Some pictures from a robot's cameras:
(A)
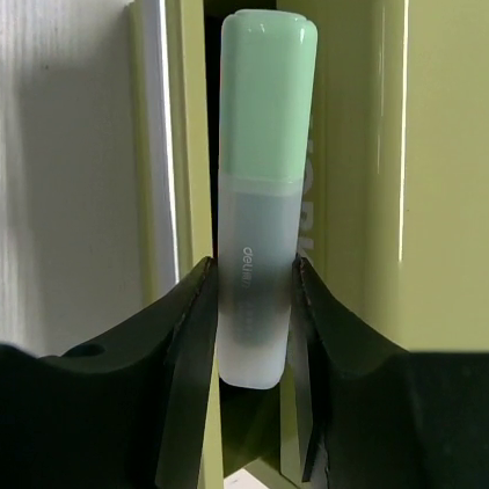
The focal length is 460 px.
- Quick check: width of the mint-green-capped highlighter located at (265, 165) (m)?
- Approximately 0.023 meters
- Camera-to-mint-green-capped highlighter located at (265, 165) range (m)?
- Approximately 0.121 meters
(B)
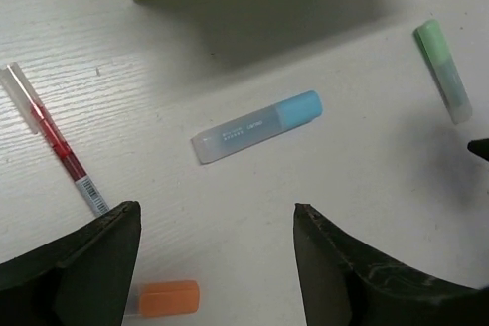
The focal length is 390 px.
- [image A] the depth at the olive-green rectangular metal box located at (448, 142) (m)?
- Approximately 0.189 meters
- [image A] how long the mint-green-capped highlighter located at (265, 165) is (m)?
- Approximately 0.112 meters
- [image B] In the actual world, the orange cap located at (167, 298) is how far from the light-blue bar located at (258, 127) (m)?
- Approximately 0.145 meters
